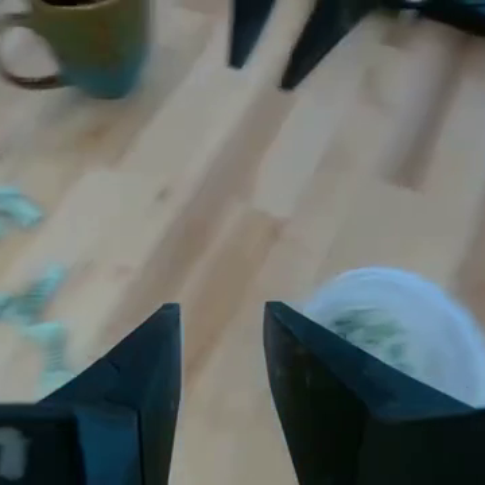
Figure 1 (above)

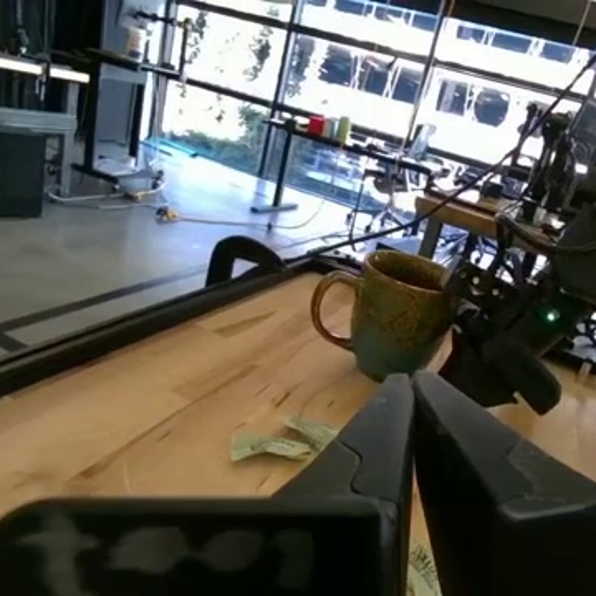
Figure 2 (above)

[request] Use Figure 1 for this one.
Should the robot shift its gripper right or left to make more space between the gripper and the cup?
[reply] right
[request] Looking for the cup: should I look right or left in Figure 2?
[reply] right
